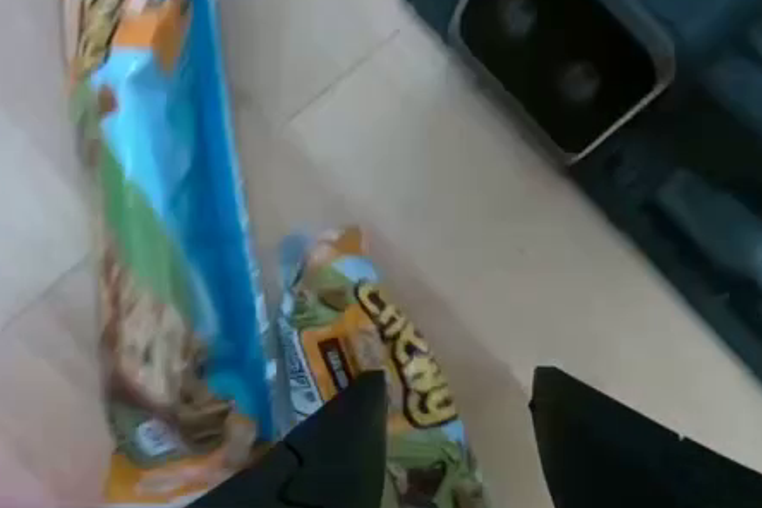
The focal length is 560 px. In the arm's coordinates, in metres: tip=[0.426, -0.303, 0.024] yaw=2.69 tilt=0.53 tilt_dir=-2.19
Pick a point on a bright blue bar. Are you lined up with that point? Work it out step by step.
Bright blue bar: pixel (169, 232)
Spot straight below the gripper: (447, 386)
Offset right in the picture ≈ -0.056 m
Offset up in the picture ≈ 0.030 m
Picture right, in the arm's axes = (cos(yaw), sin(yaw)) = (cos(2.69), sin(2.69)) = (-0.900, 0.436)
Picture up, in the arm's axes = (-sin(yaw), cos(yaw)) = (-0.436, -0.900)
Move = offset right × picture right + offset up × picture up = -0.056 × (-0.900, 0.436) + 0.030 × (-0.436, -0.900) = (0.037, -0.051) m
Target = tip + move = (0.426, -0.303) + (0.037, -0.051) = (0.463, -0.354) m
Length of the move = √(0.037² + (-0.051)²) = 0.063 m
Lined up (within 0.02 m)? 0.063 ≥ 0.02, so no
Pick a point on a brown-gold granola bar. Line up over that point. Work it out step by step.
Brown-gold granola bar: pixel (400, 402)
Spot straight below the gripper: (447, 386)
Offset right in the picture ≈ -0.011 m
Offset up in the picture ≈ -0.003 m
Picture right, in the arm's axes = (cos(yaw), sin(yaw)) = (cos(2.69), sin(2.69)) = (-0.900, 0.436)
Picture up, in the arm's axes = (-sin(yaw), cos(yaw)) = (-0.436, -0.900)
Move = offset right × picture right + offset up × picture up = -0.011 × (-0.900, 0.436) + (-0.003) × (-0.436, -0.900) = (0.011, -0.002) m
Target = tip + move = (0.426, -0.303) + (0.011, -0.002) = (0.437, -0.305) m
Length of the move = √(0.011² + (-0.002)²) = 0.011 m
Lined up to begin with (within 0.02 m)? 0.011 < 0.02, so yes
